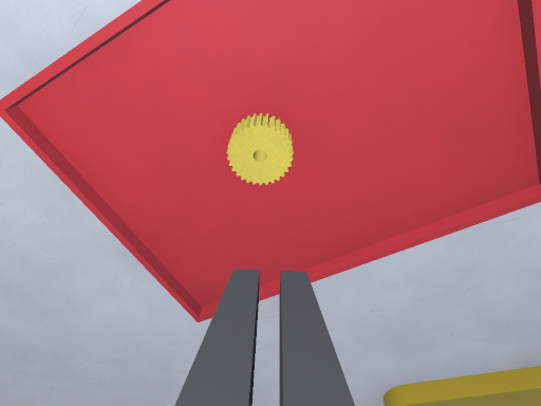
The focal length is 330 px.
Query: Work out how far the tray located at (x=353, y=108) is from the gear located at (x=264, y=141). In centimetres, please.
Result: 4.4
Query: Please determine how far apart point (x=408, y=7) and point (x=38, y=35) are. In centimetres, please.
Result: 15.2
Query: What is the distance between point (x=333, y=312) and point (x=508, y=102), measured point to point? In centimetres, please.
Result: 15.6
Query: Determine whether the gear located at (x=264, y=141) is positioned farther from the camera than point (x=273, y=260). True or false?
Result: False.
Query: Guess how far point (x=38, y=35) is from the lens. In centimetres, please.
Result: 13.9
